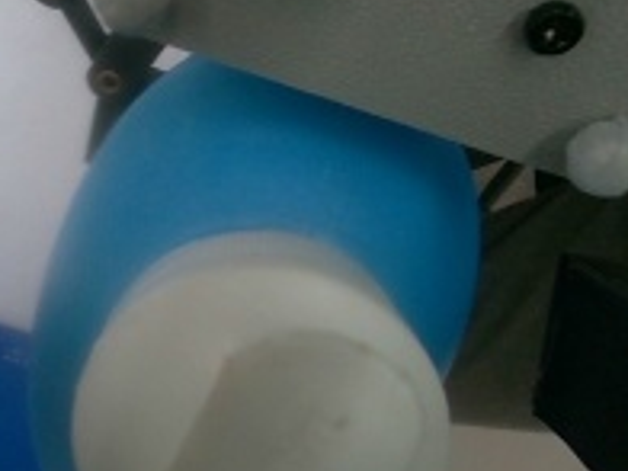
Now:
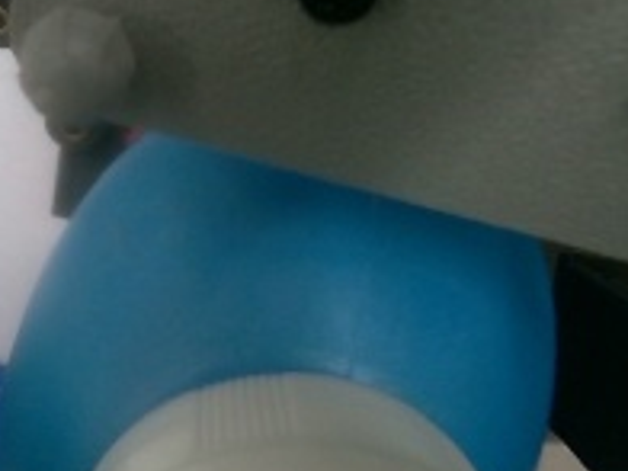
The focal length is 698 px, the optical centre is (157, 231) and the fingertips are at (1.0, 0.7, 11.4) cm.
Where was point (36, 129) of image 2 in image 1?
[66, 92]
